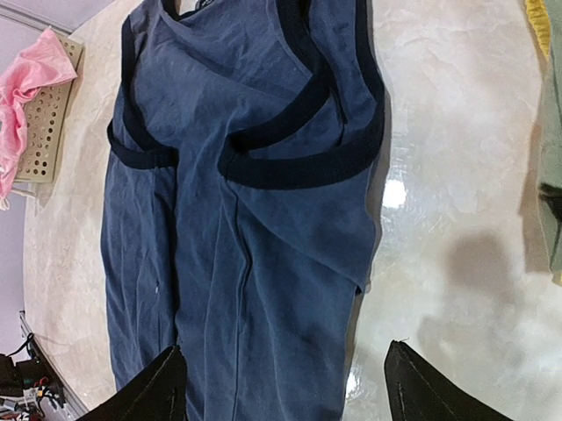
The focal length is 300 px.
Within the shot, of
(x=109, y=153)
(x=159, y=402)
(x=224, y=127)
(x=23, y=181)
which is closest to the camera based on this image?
(x=159, y=402)

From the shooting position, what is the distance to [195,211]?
22.7 centimetres

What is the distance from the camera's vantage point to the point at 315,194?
153mm

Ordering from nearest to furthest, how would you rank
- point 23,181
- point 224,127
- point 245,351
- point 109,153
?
point 245,351 → point 224,127 → point 109,153 → point 23,181

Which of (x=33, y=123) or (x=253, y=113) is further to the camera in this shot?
(x=33, y=123)

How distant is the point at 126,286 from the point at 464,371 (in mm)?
285

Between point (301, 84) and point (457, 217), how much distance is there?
13.1 cm

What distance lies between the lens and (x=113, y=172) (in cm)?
27.8

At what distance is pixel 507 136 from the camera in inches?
5.29

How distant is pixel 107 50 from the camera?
1.192 feet

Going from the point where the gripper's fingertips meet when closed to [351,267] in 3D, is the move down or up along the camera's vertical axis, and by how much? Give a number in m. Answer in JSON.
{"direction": "up", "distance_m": 0.022}

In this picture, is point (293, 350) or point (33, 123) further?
point (33, 123)

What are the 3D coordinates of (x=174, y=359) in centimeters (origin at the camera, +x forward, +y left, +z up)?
(8.5, 3.5, -4.9)

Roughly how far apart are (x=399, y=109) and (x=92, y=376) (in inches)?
19.16

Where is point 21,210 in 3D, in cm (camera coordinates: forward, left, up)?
(51.9, 61.5, -0.3)

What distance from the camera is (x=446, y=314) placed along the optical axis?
145 mm

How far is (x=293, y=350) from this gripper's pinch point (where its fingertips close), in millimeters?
82

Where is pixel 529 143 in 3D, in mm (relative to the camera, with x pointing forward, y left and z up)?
(127, -141, 38)

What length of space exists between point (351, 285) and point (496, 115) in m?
0.131

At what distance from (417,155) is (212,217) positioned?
0.148 m

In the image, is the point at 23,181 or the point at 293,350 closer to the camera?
the point at 293,350

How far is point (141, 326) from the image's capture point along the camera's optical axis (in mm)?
230

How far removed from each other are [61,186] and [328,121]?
44.5 cm

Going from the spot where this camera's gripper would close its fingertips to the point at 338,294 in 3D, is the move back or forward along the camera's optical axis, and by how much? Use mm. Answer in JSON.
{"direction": "forward", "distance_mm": 65}

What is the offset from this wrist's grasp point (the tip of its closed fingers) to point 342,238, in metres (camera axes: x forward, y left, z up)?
(0.059, -0.030, 0.038)

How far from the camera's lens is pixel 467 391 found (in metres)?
0.132

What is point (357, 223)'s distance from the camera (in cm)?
15.0
